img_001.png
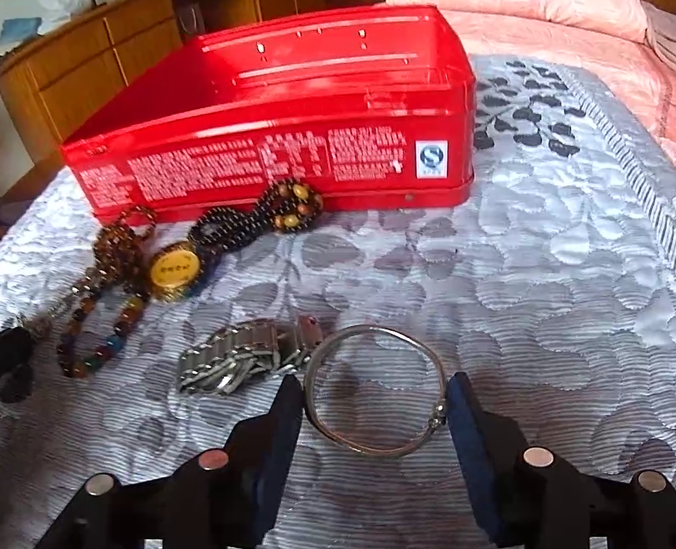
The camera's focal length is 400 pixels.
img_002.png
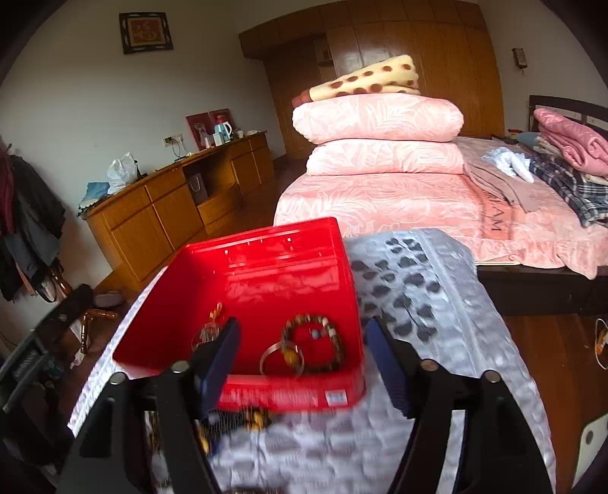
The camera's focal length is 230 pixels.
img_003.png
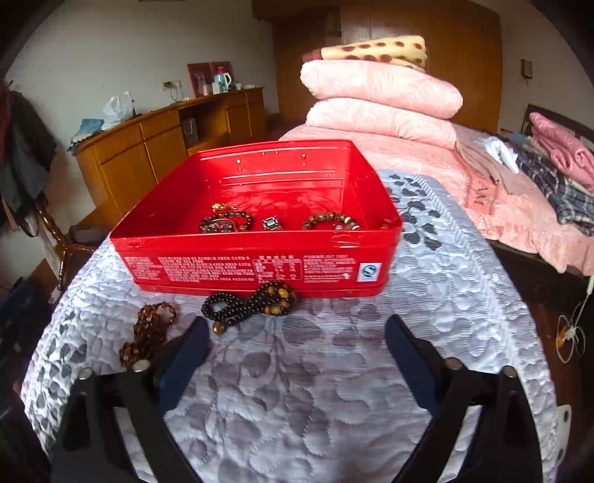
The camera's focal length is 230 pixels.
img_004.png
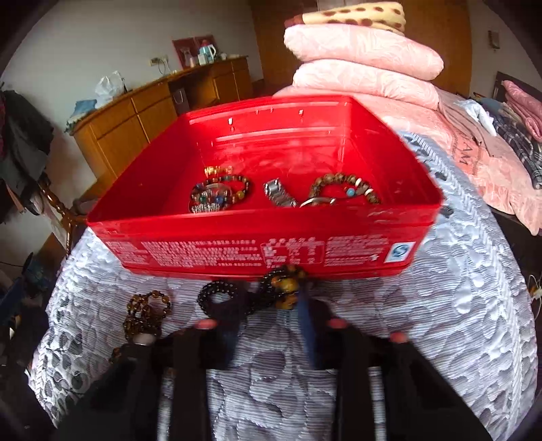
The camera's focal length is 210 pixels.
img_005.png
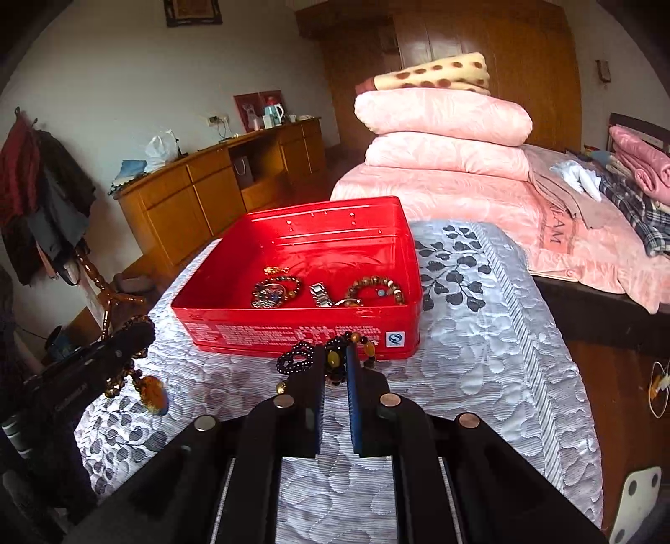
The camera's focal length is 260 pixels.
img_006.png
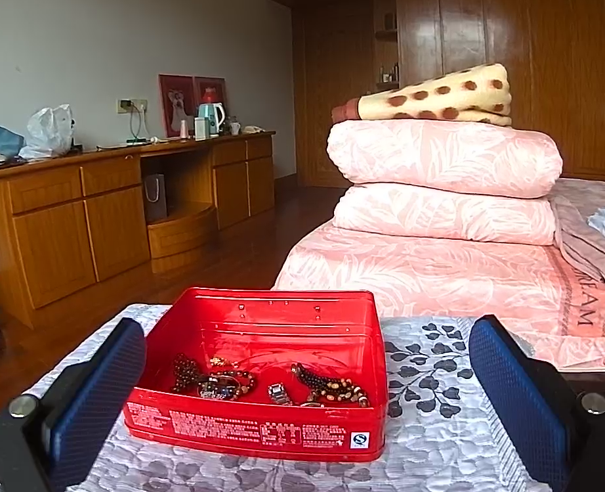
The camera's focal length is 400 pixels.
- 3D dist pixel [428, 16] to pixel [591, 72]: 154.2 cm.
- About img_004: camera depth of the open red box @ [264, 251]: 11.4 cm.
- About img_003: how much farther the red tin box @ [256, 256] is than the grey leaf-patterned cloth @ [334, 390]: 2.7 cm.
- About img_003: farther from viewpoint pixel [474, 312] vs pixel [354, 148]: Pixel [354, 148].
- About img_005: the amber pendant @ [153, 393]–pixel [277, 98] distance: 330.0 cm.
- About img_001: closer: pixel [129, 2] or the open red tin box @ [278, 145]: The open red tin box @ [278, 145].
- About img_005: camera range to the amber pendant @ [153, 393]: 14.6 cm.
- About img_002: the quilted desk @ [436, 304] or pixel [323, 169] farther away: Pixel [323, 169].
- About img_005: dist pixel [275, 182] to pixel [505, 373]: 221.9 cm.
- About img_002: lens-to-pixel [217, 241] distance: 34.1 cm.
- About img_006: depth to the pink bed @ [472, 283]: 83.7 cm.
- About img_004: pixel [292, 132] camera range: 27.5 cm.
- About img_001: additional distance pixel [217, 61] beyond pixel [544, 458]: 29.1 cm.
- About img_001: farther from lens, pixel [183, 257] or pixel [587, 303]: Pixel [183, 257].
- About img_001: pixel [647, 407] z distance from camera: 10.9 cm.
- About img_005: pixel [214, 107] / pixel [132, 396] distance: 254.1 cm.
